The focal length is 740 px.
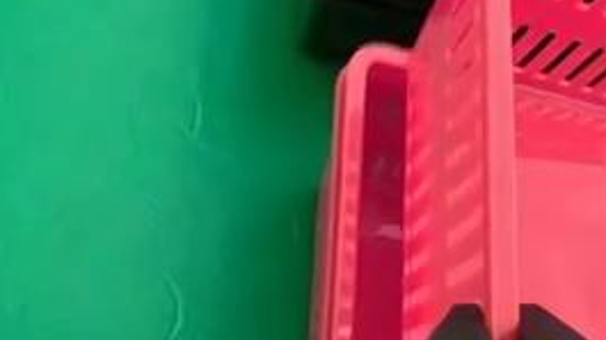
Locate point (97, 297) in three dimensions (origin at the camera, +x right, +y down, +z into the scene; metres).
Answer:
(-0.052, 0.033, 0.201)

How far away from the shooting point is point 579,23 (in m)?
0.169

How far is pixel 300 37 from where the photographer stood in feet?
0.788

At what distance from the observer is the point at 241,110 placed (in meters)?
0.233

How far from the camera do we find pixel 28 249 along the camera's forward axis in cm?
20.0

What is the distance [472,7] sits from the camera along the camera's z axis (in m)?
0.125

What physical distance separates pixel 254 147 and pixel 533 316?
144 millimetres

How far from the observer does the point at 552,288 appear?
0.173 m

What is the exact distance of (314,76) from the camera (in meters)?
0.245

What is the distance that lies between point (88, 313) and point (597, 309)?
0.129 m

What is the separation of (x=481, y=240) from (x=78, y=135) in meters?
0.141

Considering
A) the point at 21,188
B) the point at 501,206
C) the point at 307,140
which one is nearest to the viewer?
the point at 501,206

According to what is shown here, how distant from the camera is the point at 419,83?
0.517 ft

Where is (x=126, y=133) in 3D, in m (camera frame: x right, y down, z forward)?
(-0.048, -0.010, 0.220)

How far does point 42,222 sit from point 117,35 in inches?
2.37

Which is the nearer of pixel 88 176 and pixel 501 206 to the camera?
pixel 501 206

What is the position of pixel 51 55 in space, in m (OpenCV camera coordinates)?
(-0.068, -0.031, 0.221)

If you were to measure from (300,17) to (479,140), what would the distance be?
0.410 ft

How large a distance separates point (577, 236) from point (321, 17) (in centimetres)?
9.0

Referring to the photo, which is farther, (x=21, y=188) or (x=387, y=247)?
(x=21, y=188)

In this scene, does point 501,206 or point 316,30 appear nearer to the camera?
point 501,206

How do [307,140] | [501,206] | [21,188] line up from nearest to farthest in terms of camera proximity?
1. [501,206]
2. [21,188]
3. [307,140]

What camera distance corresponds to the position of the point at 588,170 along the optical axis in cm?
18.7
